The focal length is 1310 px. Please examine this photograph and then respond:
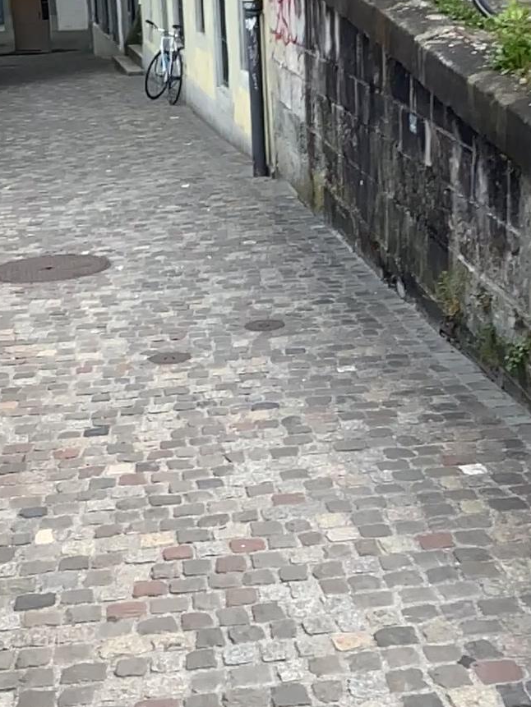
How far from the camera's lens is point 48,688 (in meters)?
3.01

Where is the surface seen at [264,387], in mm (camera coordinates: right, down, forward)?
(-5, 127, 4938)

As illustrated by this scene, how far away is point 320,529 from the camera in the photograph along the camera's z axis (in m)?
3.80

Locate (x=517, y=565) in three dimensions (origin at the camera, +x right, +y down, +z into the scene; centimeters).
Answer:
(66, 56, 349)

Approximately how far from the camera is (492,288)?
4860mm

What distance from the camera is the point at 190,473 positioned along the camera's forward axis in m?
4.24

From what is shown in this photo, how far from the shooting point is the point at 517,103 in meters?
4.28

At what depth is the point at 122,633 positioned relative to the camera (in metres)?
3.26

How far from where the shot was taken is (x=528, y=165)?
4.20 metres

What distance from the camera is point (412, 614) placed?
327 cm

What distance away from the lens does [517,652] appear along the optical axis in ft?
10.0
